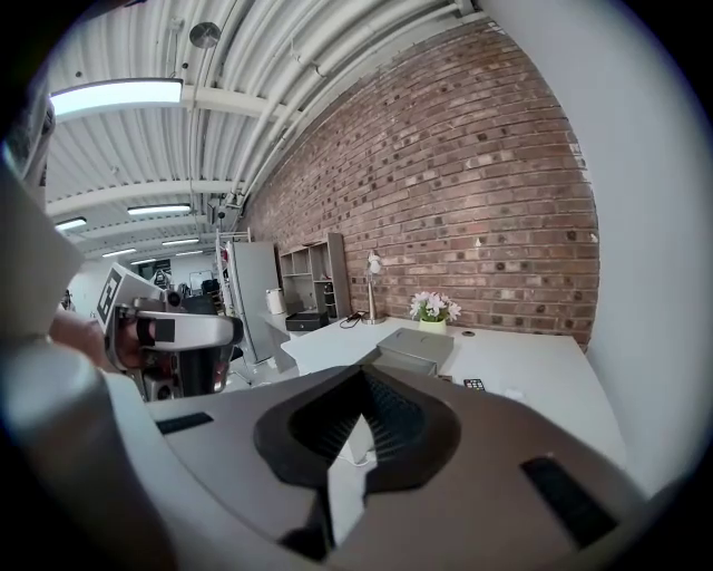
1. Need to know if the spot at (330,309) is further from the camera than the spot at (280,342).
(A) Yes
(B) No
B
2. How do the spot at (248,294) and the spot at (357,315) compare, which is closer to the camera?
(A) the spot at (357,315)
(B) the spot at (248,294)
A
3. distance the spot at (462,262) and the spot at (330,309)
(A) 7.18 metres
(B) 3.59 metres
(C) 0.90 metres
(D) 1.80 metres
C
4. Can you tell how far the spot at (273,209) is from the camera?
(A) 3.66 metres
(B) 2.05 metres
B
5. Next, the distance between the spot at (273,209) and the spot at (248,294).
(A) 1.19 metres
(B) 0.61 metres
A
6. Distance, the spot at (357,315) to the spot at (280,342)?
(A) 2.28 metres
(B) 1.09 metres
B
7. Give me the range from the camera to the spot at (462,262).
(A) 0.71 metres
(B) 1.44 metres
A
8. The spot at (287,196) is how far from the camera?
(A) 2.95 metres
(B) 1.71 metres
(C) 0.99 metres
B
